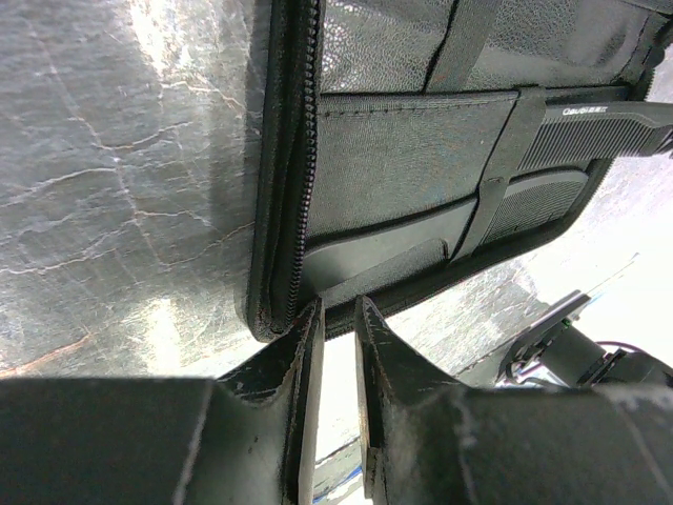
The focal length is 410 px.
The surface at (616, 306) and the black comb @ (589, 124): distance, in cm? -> I get 69.7 cm.
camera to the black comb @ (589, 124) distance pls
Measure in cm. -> That's 18.5 cm.
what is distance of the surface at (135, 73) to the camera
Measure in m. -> Its depth is about 0.076 m.
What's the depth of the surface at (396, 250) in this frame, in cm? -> Estimated at 15.9 cm.
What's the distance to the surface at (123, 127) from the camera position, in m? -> That's 0.081 m.
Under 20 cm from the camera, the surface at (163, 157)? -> Yes
